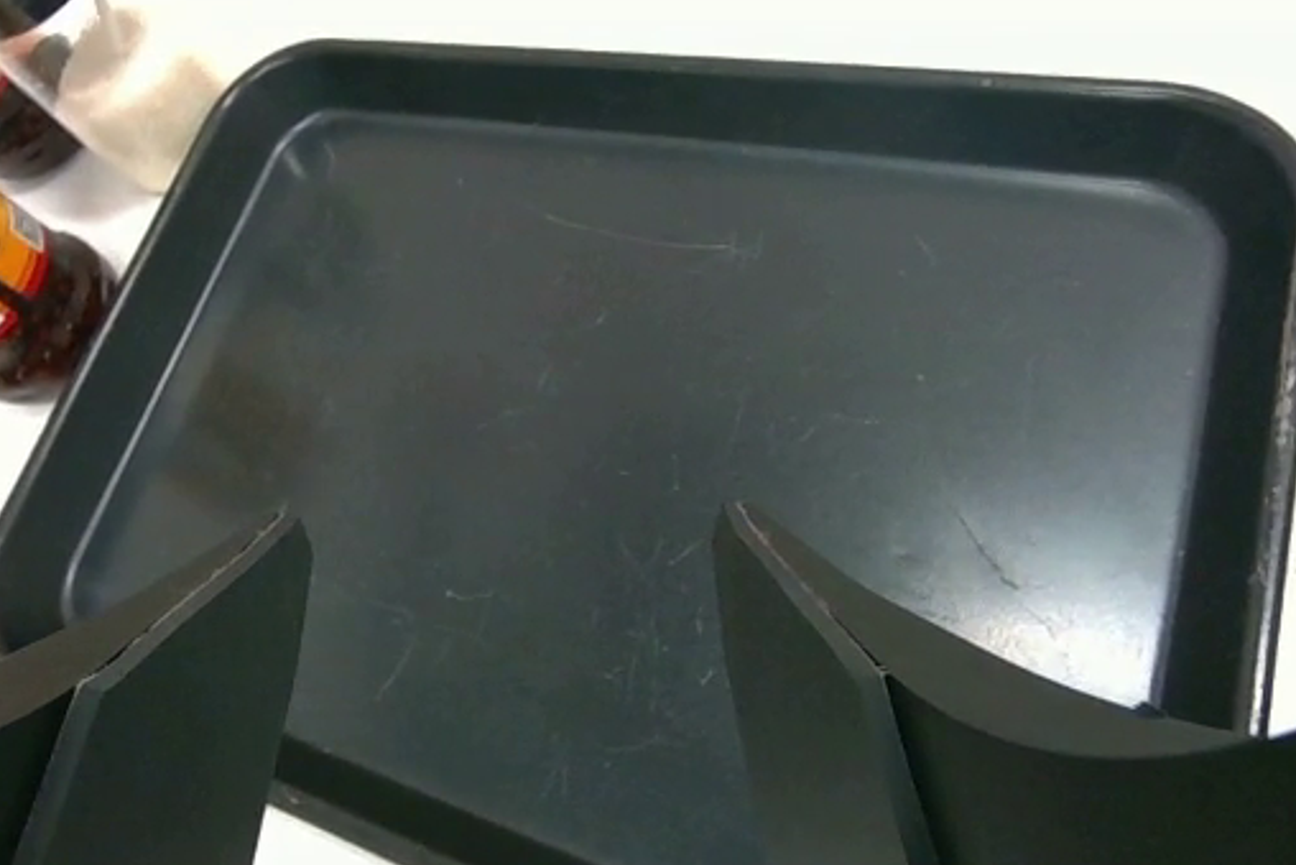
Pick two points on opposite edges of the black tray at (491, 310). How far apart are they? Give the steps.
Physical span ≈ 34.5 cm
Edges: (17, 491), (1283, 563)
Apparent span = √((1283 - 17)² + (563 - 491)²) = 1268 px
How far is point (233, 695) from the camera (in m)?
0.113
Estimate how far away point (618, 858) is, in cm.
24.4
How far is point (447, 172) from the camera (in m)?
0.353
